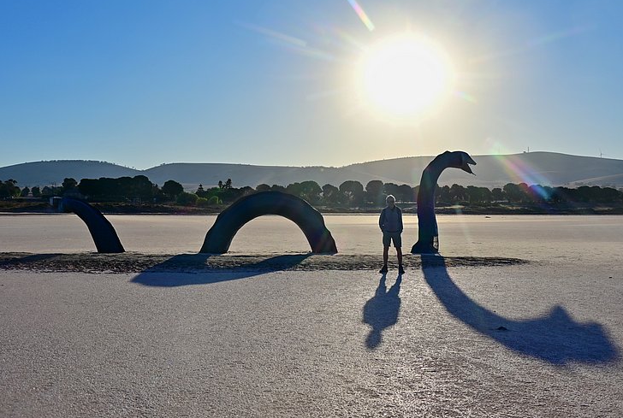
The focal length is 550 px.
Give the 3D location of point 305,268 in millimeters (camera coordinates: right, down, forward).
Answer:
(-147, 1328, 12104)

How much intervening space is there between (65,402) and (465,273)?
360 inches

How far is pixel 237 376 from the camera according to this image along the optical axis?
16.2 ft

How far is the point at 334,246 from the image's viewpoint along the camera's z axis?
1510 centimetres

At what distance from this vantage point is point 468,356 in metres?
5.70

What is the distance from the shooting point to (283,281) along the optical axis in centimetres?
1047

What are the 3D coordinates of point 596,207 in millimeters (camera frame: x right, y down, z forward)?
(29387, -166, 57685)

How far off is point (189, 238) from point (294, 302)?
14.7 m

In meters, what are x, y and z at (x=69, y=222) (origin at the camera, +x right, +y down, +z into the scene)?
(-15.34, 0.87, 34.06)

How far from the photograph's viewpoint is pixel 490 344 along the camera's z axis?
20.3 ft

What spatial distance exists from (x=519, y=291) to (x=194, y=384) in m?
6.78

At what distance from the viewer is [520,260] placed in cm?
1390

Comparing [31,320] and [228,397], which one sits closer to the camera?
[228,397]

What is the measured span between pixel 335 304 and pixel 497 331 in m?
2.45

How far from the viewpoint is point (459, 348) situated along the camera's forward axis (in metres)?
6.00

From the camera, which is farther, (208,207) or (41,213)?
(208,207)

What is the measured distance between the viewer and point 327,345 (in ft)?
19.8

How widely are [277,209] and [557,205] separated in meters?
50.2

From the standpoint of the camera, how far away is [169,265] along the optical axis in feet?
40.6

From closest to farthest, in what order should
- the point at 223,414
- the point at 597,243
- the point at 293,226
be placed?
the point at 223,414 < the point at 597,243 < the point at 293,226

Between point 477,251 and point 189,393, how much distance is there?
13.9 metres

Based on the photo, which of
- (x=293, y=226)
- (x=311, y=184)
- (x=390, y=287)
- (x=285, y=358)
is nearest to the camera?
(x=285, y=358)

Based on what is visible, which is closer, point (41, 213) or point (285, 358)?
point (285, 358)
